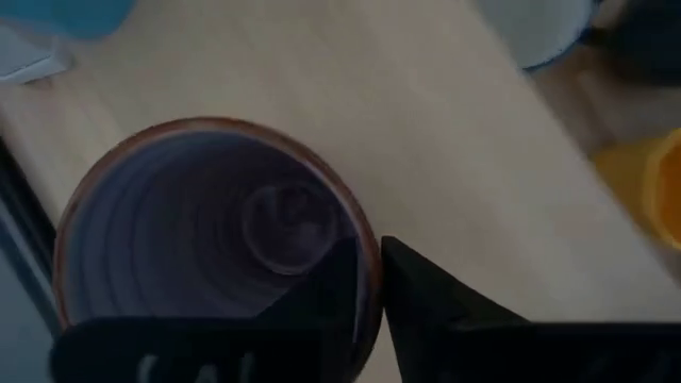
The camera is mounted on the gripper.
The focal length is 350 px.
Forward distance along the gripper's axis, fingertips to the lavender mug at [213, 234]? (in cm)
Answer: 3 cm.
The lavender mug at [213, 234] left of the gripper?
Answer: Yes.
